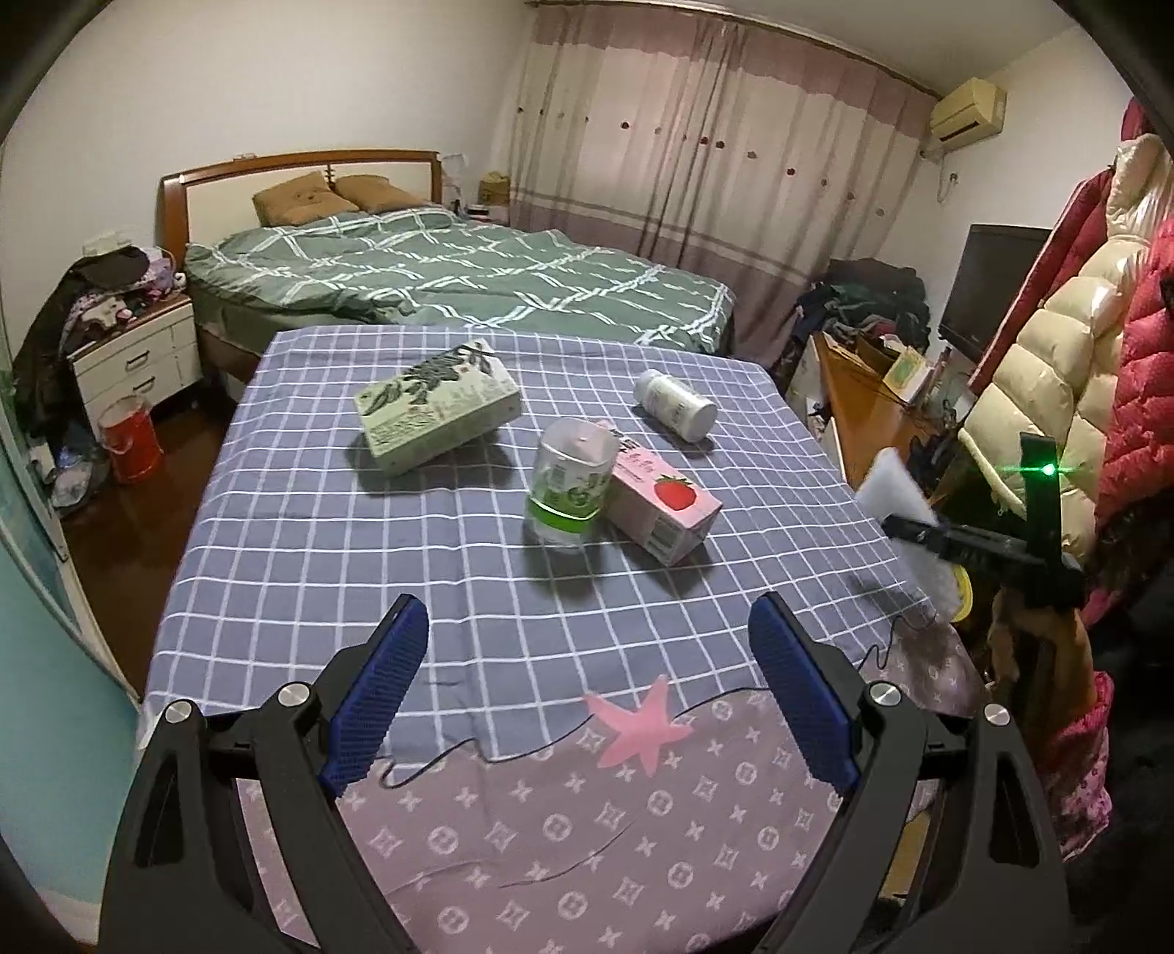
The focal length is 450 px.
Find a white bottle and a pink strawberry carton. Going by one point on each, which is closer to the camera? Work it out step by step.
White bottle: at (676, 406), depth ≈ 42.5 cm
Pink strawberry carton: at (660, 505), depth ≈ 29.0 cm
Comparison: 29.0 < 42.5
Closer to the camera: pink strawberry carton
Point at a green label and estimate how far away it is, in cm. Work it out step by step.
Position in the image: (573, 481)
Edges: (532, 489), (601, 506)
Apparent span = √((601 − 532)² + (506 − 489)²) = 71 px
Actual span ≈ 4.4 cm
Distance from the camera = focal length × actual span ÷ apparent span = 450 × 4.4 ÷ 71 = 27.9 cm
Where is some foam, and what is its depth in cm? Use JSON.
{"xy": [891, 483], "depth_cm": 29.7}
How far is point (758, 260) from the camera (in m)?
2.563
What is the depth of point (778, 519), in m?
0.373
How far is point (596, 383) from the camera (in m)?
0.498
